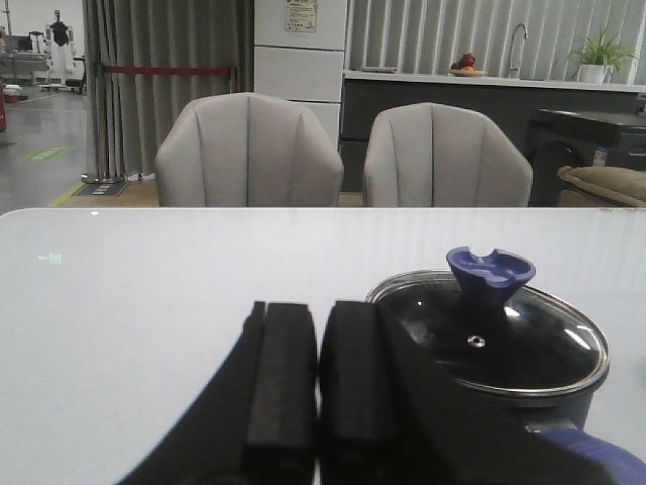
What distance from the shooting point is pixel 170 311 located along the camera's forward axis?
1.760 ft

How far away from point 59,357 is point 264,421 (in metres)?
0.446

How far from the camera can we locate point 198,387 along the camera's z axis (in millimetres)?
419

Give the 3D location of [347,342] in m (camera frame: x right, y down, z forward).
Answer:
(0.005, 0.025, 0.103)

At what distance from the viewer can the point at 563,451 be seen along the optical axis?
7.1 centimetres

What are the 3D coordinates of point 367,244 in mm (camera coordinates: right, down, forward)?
(68, 37, 768)

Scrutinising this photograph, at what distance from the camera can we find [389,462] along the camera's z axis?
8.0 centimetres

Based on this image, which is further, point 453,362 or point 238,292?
point 238,292

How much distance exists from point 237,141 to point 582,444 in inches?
48.27

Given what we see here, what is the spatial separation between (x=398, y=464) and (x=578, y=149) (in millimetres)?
2304

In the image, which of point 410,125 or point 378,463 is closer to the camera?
point 378,463

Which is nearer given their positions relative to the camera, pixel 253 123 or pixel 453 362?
pixel 453 362

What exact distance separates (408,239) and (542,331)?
445 mm

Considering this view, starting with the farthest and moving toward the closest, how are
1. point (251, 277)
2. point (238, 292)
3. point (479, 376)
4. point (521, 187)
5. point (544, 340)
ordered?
point (521, 187) → point (251, 277) → point (238, 292) → point (544, 340) → point (479, 376)

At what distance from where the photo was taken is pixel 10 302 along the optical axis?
1.756 ft

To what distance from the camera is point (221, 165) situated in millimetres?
1354

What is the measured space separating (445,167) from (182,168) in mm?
740

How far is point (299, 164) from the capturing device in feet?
4.450

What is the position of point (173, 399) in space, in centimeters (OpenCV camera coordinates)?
(-12.2, 14.5, 40.3)

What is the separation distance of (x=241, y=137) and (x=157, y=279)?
828mm

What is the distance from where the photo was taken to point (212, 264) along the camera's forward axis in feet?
2.167

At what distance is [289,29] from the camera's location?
3120mm

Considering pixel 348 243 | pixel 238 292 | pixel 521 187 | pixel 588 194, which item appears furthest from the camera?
pixel 588 194
